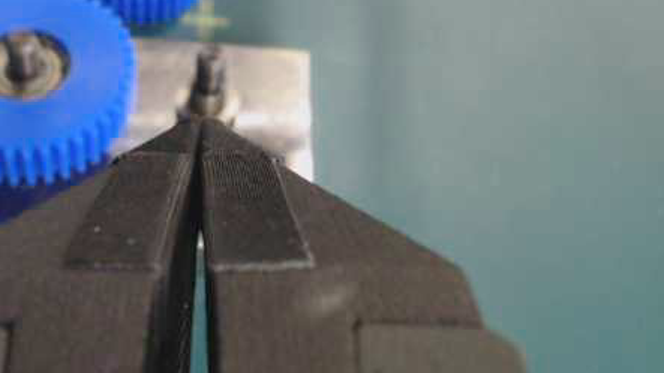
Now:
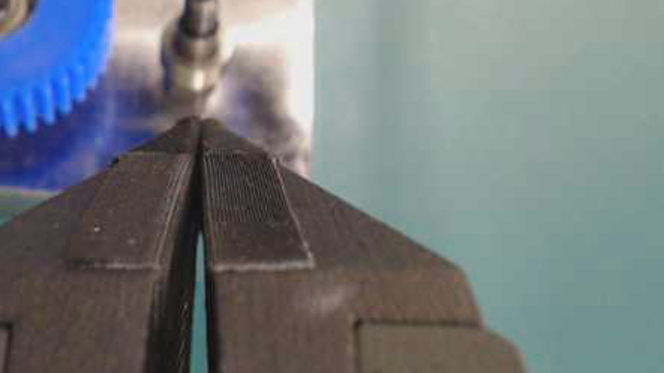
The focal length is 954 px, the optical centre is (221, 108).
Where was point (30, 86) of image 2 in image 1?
[64, 137]
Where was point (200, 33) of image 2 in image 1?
[210, 90]
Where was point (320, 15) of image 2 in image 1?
[317, 83]
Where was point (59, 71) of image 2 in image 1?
[89, 124]
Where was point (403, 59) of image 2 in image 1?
[393, 119]
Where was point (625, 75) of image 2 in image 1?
[593, 130]
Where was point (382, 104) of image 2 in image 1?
[375, 158]
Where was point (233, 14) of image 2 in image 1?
[238, 78]
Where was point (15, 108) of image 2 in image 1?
[51, 158]
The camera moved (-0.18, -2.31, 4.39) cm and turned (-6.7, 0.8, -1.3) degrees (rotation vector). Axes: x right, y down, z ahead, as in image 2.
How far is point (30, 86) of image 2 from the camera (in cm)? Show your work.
Same point in image 1: (64, 137)
Lens distortion: small
Corrected for the turn = (64, 137) rotated by (6.7, -0.8, 1.3) degrees = (50, 21)
Disparity in y = 21 − 86 = -65 px
Pixels from centre = 21 − 108 = -87 px
Depth = (focal length × move down − pixels from centre × move ahead) ÷ disparity = (954 × (-2.31) − (-87) × 4.39) ÷ (-65) = (-2203.74 − (-381.93)) ÷ (-65) = -1821.81 ÷ (-65) = 28.0 cm
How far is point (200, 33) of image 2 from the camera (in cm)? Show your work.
Same point in image 1: (210, 90)
Lens distortion: small
Corrected for the turn = (210, 90) rotated by (6.7, -0.8, 1.3) degrees = (198, -23)
Disparity in y = -23 − 33 = -56 px
Pixels from centre = -23 − 108 = -131 px
Depth = (focal length × move down − pixels from centre × move ahead) ÷ disparity = (954 × (-2.31) − (-131) × 4.39) ÷ (-56) = (-2203.74 − (-575.09)) ÷ (-56) = -1628.65 ÷ (-56) = 29.1 cm
